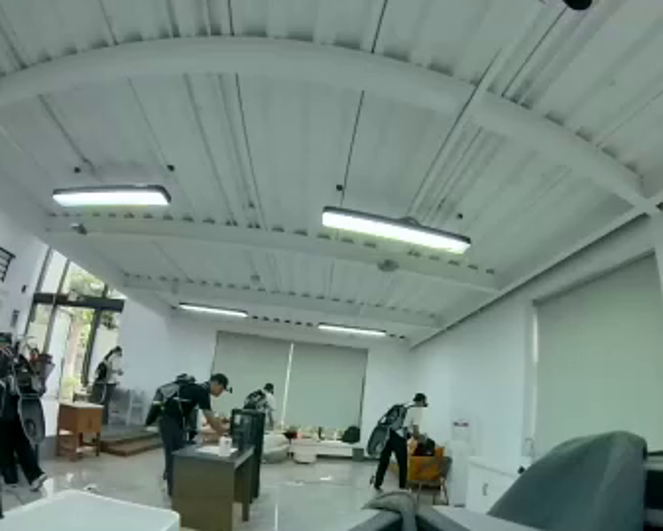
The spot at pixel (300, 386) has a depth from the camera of 520 cm.
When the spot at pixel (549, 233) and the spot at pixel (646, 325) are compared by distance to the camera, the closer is the spot at pixel (646, 325).
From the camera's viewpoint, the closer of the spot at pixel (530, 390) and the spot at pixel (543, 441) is the spot at pixel (543, 441).
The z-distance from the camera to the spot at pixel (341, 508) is 264 cm.
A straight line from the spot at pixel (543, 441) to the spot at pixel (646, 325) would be 155 cm long.
